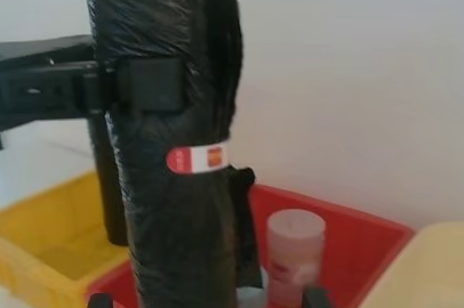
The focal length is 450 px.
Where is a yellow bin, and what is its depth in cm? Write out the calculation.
Pixel: (47, 246)
Edge pixels: (5, 286), (109, 242)
Span in the image = √((109 − 5)² + (286 − 242)²) = 113 px
Real span ≈ 12.3 cm
Depth = focal length × real span / span in the image = 450 × 12.3 / 113 = 49.0 cm
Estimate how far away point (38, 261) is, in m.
0.37
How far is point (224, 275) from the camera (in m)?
0.21
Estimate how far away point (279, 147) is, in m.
0.55
